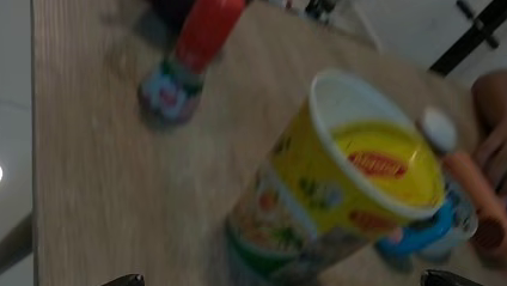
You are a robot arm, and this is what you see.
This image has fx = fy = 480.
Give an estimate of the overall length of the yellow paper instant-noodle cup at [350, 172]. 11.1 cm
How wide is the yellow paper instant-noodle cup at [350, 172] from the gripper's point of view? 7.0 cm
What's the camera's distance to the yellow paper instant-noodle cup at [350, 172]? 20.2 cm
